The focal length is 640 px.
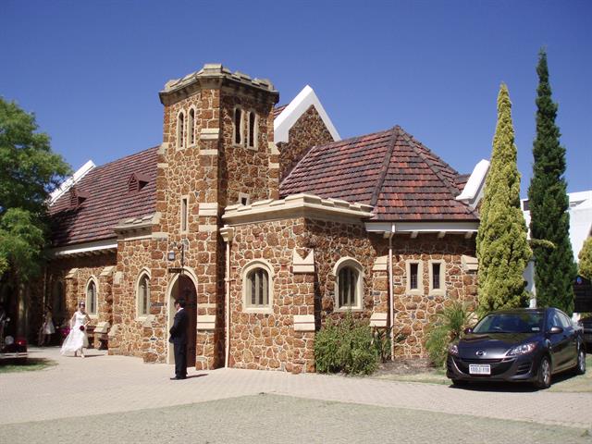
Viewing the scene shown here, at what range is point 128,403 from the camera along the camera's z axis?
11.7 metres

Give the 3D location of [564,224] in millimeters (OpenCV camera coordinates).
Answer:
(9869, 85, 23453)

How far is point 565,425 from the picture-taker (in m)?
8.79

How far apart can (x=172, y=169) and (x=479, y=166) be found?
31.4 ft

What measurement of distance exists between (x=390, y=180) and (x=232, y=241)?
536 centimetres

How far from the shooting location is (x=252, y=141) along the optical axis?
19.4 meters

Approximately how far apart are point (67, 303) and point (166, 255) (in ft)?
32.2

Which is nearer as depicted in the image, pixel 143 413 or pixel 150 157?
pixel 143 413

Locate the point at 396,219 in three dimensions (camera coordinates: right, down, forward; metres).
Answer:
(2.88, -0.07, 18.34)

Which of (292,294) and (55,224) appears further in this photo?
(55,224)

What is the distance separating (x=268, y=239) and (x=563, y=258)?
475 inches

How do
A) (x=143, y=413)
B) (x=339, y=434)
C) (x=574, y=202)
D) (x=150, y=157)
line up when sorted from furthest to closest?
(x=574, y=202) → (x=150, y=157) → (x=143, y=413) → (x=339, y=434)

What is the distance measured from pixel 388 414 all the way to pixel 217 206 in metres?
9.59

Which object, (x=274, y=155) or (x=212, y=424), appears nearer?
(x=212, y=424)

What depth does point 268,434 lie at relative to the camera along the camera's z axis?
8.62m

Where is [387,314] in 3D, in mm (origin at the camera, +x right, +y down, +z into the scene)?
(2597, 2623, 18203)

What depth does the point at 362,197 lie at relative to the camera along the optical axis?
1950 cm

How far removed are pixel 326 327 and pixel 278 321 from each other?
124 cm

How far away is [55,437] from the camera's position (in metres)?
8.61

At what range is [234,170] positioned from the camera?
61.5 ft

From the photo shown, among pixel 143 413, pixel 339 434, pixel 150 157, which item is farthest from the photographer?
pixel 150 157

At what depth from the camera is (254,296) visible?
17.5 m

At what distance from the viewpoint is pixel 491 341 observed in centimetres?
1232
